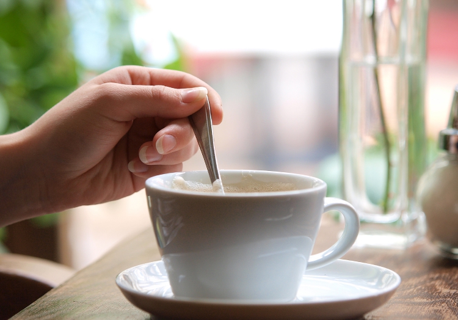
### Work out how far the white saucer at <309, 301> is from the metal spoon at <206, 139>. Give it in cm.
15.0

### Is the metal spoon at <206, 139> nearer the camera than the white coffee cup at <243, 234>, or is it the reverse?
white coffee cup

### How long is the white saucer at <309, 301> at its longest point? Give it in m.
0.137

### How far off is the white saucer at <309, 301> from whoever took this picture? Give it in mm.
346

